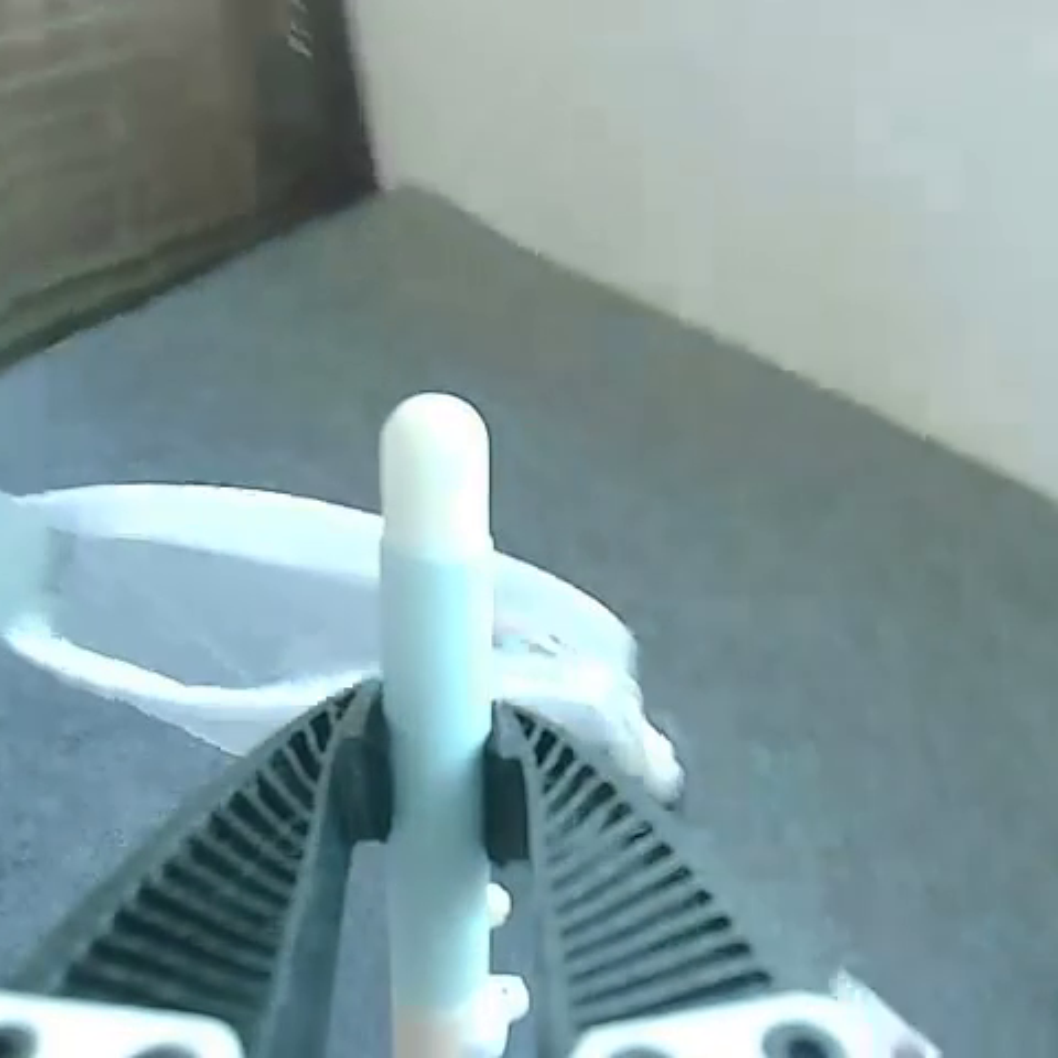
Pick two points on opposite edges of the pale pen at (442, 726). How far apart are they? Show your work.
Physical size ≈ 1.3 cm
Edges: (389, 726), (490, 726)
Size in the image = 490 - 389 = 101 px
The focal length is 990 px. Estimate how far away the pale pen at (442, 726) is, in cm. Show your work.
Distance = focal length * physical size / size in the image = 990 * 1.3 / 101 = 12.7 cm
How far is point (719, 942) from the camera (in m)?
0.086
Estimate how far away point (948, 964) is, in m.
0.316
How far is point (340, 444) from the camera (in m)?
0.520
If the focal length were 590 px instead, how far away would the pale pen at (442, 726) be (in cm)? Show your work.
Distance = focal length * physical size / size in the image = 590 * 1.3 / 101 = 7.6 cm
